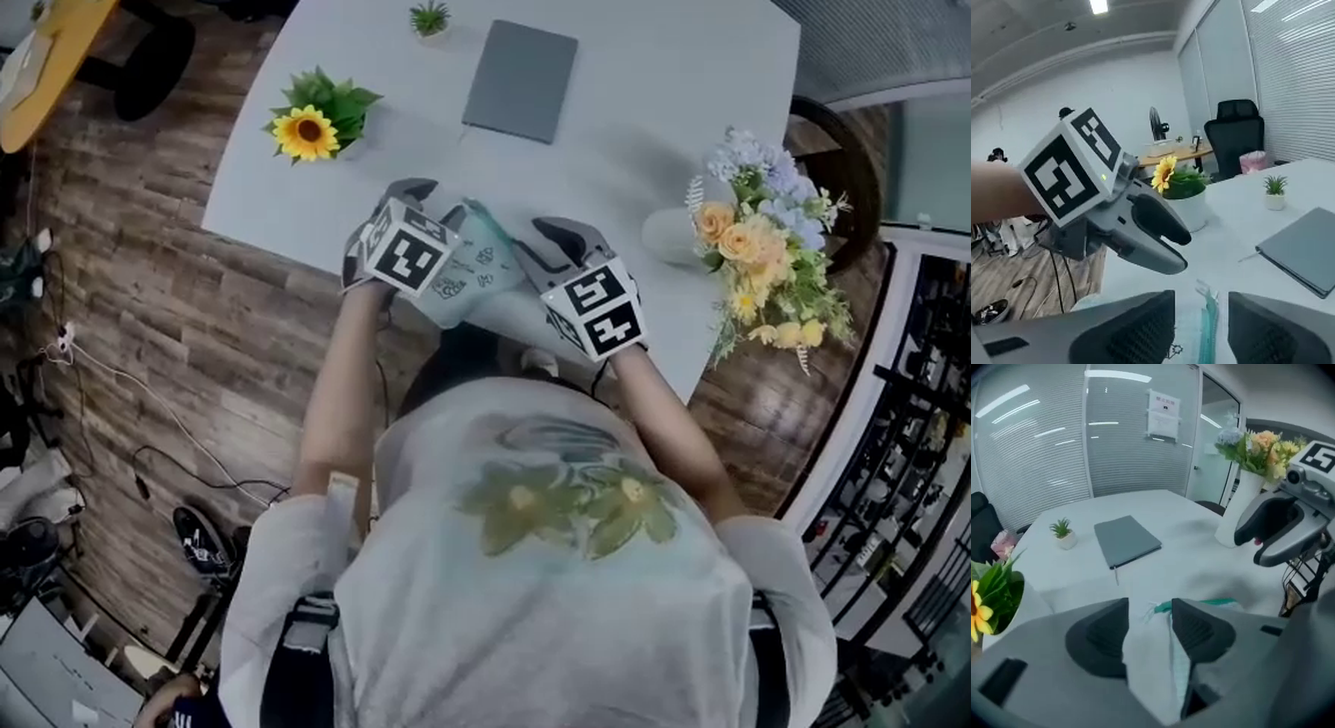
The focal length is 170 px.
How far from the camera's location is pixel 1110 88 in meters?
2.847

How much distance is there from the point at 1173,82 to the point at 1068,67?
1757 mm

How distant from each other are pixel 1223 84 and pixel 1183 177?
1.837m

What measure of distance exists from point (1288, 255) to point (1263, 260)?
1.74 inches

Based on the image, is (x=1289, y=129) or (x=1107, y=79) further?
(x=1107, y=79)

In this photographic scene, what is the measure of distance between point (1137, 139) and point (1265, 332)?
311.7 centimetres

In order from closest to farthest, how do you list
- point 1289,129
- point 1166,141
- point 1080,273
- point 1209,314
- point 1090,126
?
1. point 1090,126
2. point 1209,314
3. point 1289,129
4. point 1080,273
5. point 1166,141

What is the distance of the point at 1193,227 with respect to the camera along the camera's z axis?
38.9 centimetres

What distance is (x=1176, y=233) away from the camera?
21.0 centimetres

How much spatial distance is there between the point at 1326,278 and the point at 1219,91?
2.090m

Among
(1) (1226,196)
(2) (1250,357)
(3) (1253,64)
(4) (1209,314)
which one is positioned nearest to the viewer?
(2) (1250,357)

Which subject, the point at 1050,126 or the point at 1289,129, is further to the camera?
the point at 1050,126

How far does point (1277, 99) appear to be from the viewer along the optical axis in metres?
1.033

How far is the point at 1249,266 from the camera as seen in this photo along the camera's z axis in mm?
242

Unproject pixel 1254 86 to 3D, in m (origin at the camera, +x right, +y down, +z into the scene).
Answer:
(0.800, -0.848, 1.242)

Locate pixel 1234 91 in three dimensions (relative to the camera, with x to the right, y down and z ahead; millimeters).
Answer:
(756, -937, 1537)

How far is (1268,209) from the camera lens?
38.0 centimetres

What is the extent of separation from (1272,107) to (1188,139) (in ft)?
6.430

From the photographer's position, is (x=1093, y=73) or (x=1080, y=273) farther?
(x=1093, y=73)

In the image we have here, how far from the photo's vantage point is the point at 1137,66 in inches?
109.58

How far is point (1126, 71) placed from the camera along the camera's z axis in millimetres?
2795

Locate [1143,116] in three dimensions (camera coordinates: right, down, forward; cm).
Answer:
(-19.2, -109.6, 297.3)

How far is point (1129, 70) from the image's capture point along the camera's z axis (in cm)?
279.5
